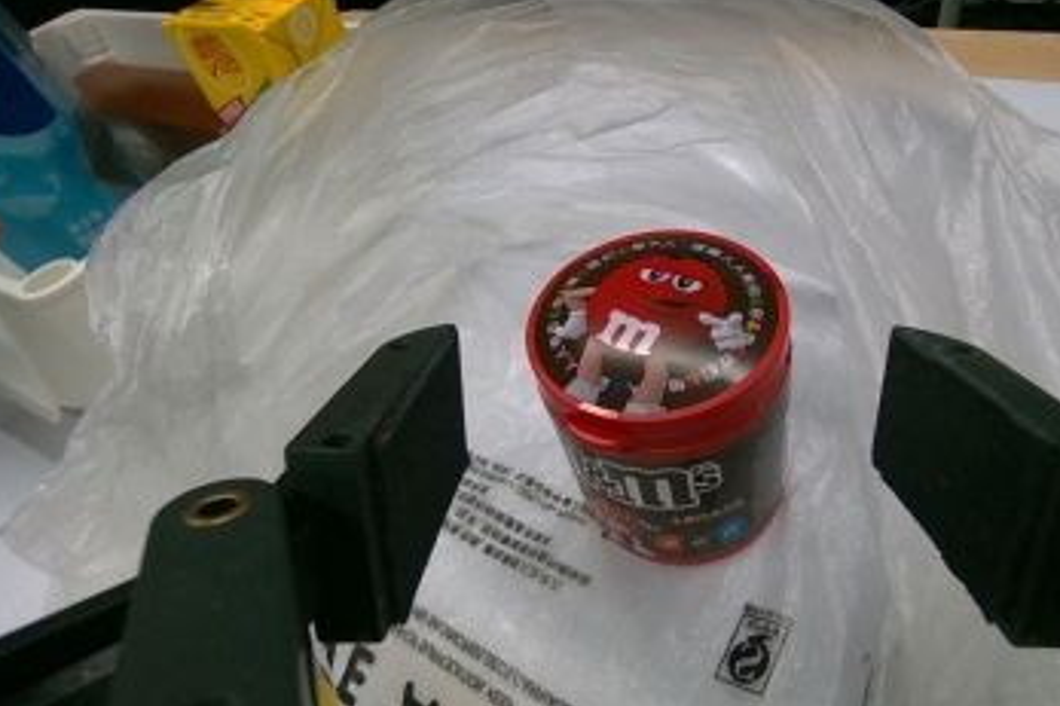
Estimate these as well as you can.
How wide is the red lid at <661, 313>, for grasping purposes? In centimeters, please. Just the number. 6.1
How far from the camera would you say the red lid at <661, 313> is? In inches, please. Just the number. 6.3
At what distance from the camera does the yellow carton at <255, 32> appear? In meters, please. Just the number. 0.259
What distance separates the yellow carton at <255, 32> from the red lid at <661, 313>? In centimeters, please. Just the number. 21.5
